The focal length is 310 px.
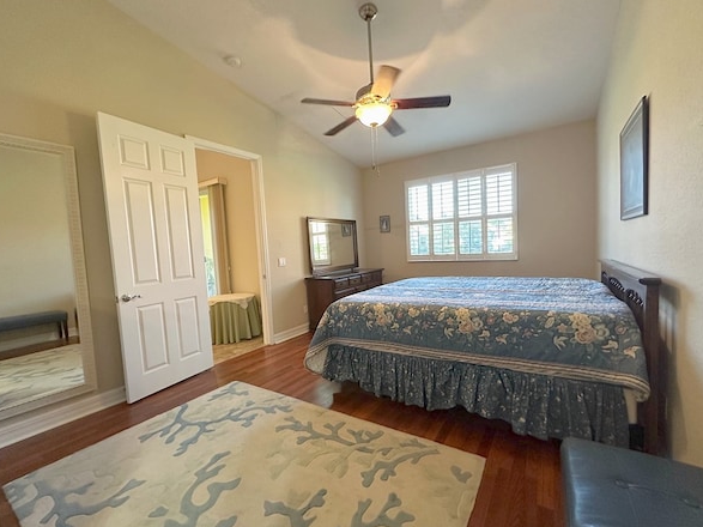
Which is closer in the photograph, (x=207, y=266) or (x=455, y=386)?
(x=455, y=386)

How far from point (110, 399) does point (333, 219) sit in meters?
3.45

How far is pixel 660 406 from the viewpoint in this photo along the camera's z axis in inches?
61.2

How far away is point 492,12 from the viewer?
242 centimetres

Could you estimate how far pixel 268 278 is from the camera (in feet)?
12.9

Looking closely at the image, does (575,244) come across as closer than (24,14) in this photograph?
No

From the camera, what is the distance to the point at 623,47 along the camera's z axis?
230 centimetres

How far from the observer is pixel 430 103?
228 centimetres

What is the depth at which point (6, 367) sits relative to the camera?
2185mm

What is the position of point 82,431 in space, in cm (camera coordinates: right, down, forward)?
(-188, 118, 215)

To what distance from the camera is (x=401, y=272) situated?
548 centimetres

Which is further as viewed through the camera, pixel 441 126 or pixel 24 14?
pixel 441 126

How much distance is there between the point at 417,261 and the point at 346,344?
3.13 meters

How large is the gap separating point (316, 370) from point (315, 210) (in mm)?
2720

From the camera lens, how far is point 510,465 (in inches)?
64.6

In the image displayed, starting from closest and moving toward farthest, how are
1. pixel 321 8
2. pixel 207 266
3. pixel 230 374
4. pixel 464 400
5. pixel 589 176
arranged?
pixel 464 400 → pixel 321 8 → pixel 230 374 → pixel 589 176 → pixel 207 266

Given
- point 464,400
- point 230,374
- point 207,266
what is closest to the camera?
point 464,400

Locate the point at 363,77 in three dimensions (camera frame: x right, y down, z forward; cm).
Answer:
(12, -188, 317)

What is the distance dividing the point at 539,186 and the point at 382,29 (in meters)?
3.00

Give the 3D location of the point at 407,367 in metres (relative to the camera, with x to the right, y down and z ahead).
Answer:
(0.40, 0.75, 2.23)

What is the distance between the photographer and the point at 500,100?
3.53 metres

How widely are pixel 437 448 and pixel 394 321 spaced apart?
824 millimetres

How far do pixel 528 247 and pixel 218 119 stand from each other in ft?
14.0
